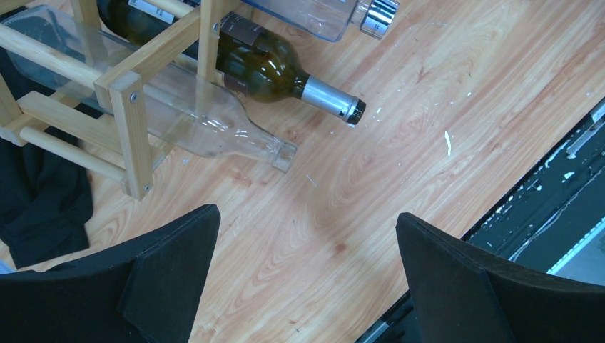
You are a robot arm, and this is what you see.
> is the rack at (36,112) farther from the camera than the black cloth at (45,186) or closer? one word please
closer
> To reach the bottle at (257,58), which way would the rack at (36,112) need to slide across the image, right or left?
right
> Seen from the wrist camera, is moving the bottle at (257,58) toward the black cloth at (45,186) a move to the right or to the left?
left
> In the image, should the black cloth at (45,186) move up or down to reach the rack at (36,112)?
up
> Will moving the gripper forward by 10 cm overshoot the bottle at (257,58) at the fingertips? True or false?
false
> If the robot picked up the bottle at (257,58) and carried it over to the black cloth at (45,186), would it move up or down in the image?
down
